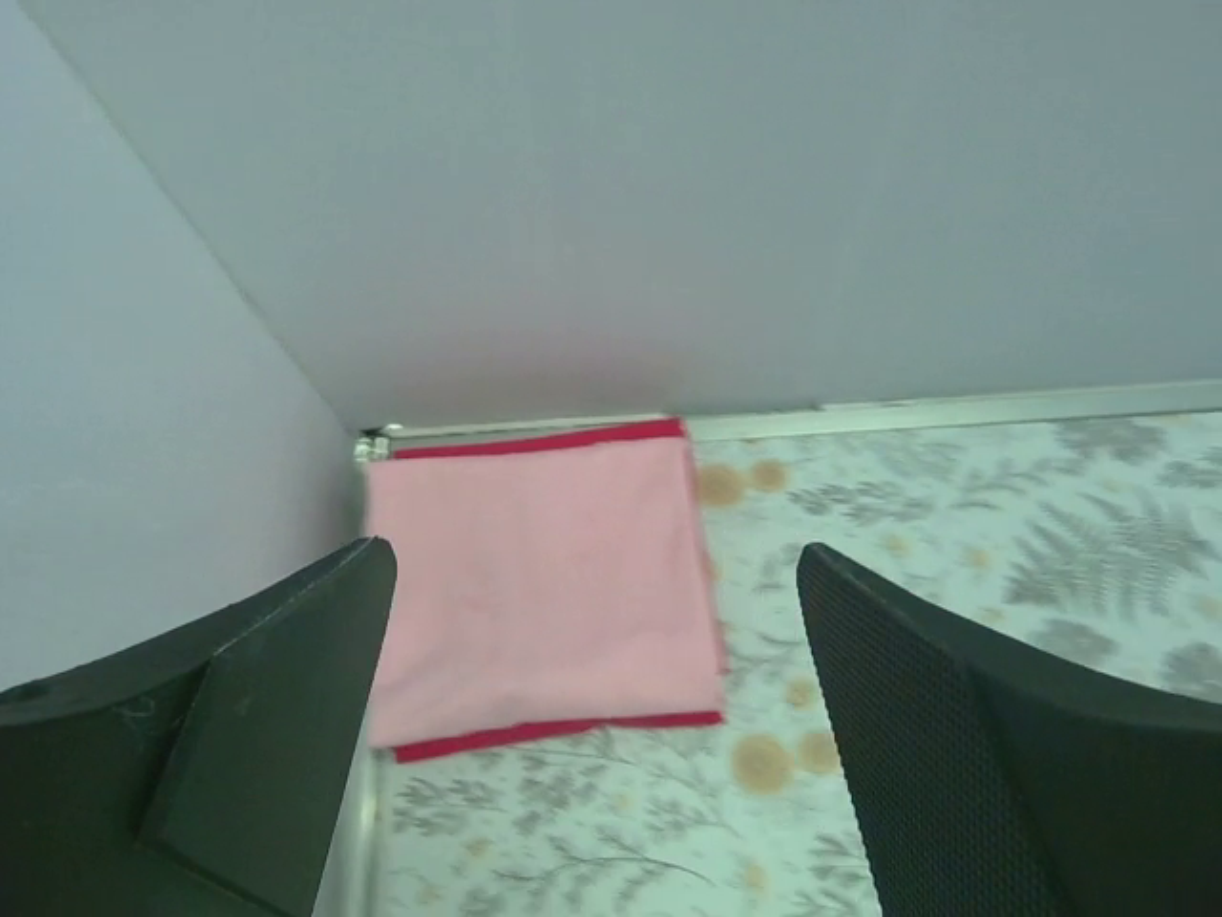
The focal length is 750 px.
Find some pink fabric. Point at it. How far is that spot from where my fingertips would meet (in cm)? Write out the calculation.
Where the fingertips would meet: pixel (589, 556), depth ≈ 14.9 cm
Pink fabric: pixel (554, 602), depth ≈ 51.6 cm
Forward = object depth − fingertip depth = 51.6 − 14.9 = 36.7 cm
Right of the fingertips ≈ -2.7 cm
Down from the fingertips ≈ 7.6 cm
Total distance = √(forward² + right² + down²) = √(36.7² + (-2.7)² + 7.6²) = 37.6 cm
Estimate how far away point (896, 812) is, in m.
0.099
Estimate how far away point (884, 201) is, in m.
0.418
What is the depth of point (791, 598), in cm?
53.9
